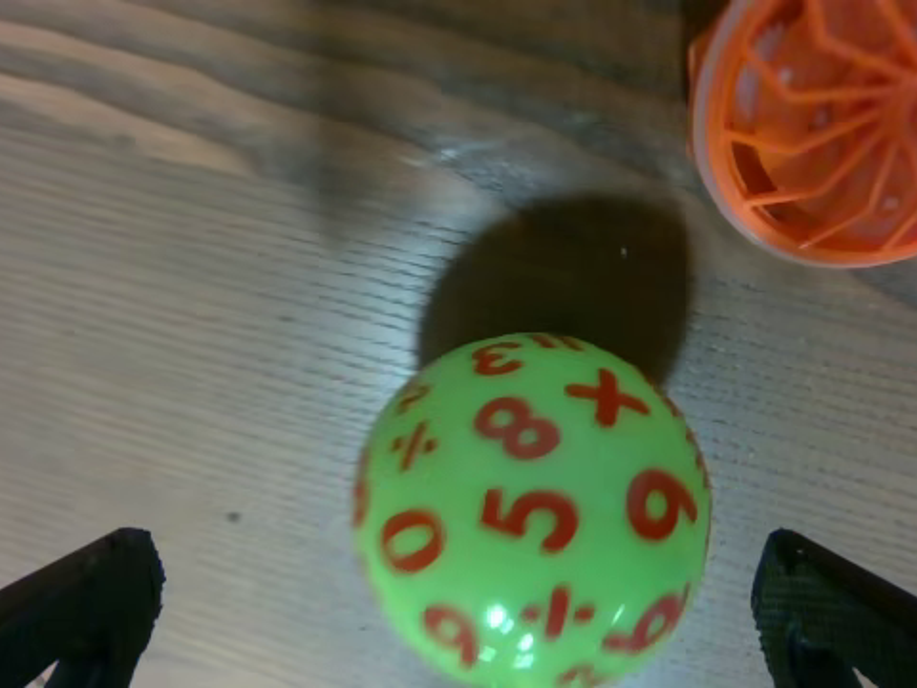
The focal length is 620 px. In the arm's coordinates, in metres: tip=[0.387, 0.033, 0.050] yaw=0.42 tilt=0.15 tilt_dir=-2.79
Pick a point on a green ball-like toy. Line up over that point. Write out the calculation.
Green ball-like toy: pixel (532, 522)
Spot straight below the gripper: (438, 564)
Offset right in the image ≈ 0.013 m
Offset up in the image ≈ 0.010 m
Image right, in the arm's axes = (cos(yaw), sin(yaw)) = (cos(0.42), sin(0.42)) = (0.913, 0.408)
Image up, in the arm's axes = (-sin(yaw), cos(yaw)) = (-0.408, 0.913)
Move = offset right * image right + offset up * image up = 0.013 * (0.913, 0.408) + 0.010 * (-0.408, 0.913) = (0.008, 0.014) m
New position = tip + move = (0.387, 0.033) + (0.008, 0.014) = (0.395, 0.047) m
Length of the move = sqrt(0.008^2 + 0.014^2) = 0.016 m
Already lined up (within 0.02 m)? 0.016 < 0.02, so yes
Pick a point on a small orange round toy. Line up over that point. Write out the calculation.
Small orange round toy: pixel (872, 102)
Spot straight below the gripper: (438, 564)
Offset right in the image ≈ 0.056 m
Offset up in the image ≈ 0.066 m
Image right, in the arm's axes = (cos(yaw), sin(yaw)) = (cos(0.42), sin(0.42)) = (0.913, 0.408)
Image up, in the arm's axes = (-sin(yaw), cos(yaw)) = (-0.408, 0.913)
Move = offset right * image right + offset up * image up = 0.056 * (0.913, 0.408) + 0.066 * (-0.408, 0.913) = (0.024, 0.083) m
New position = tip + move = (0.387, 0.033) + (0.024, 0.083) = (0.411, 0.116) m
Length of the move = sqrt(0.024^2 + 0.083^2) = 0.086 m
Already lined up (within 0.02 m)? 0.086 >= 0.02, so no
